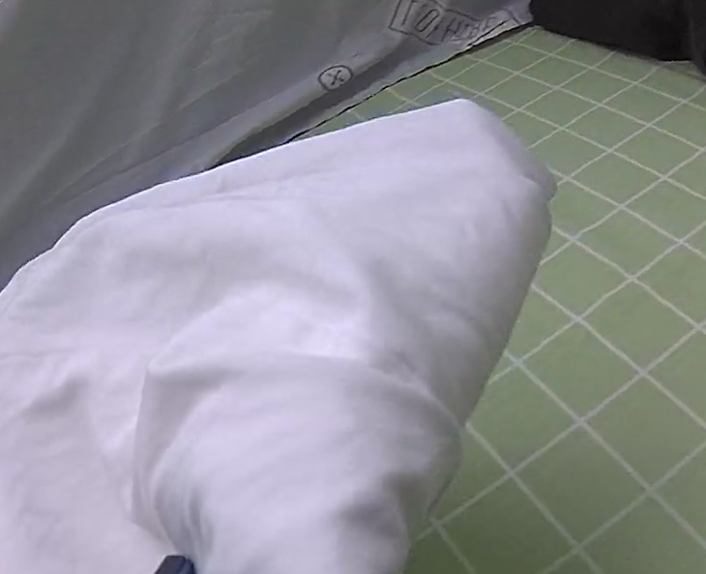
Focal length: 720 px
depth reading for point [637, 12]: 46.3 cm.
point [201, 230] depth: 16.7 cm.
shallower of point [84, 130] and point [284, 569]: Point [284, 569].
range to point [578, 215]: 39.7 cm.
